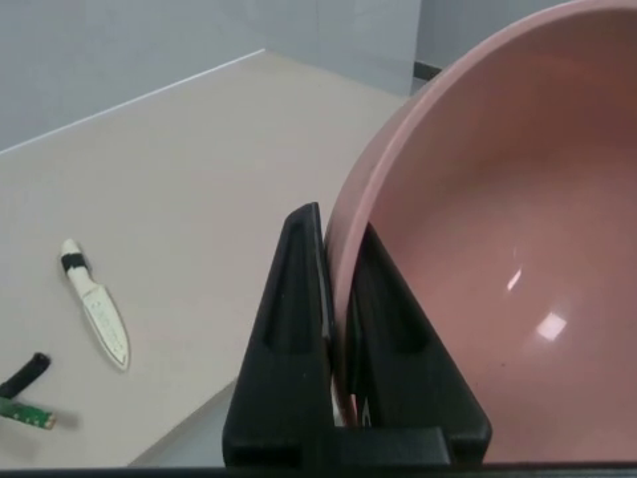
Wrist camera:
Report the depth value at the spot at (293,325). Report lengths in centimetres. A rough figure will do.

That's 8 cm.

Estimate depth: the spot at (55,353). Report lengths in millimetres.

Somewhere near 384 mm.

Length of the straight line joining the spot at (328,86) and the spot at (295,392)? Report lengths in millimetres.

Best guess: 866 mm.

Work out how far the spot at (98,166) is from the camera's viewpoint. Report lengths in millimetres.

Close to 642 mm.

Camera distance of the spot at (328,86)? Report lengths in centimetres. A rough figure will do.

Roughly 87 cm.

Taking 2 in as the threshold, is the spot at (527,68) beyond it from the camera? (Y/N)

Y.

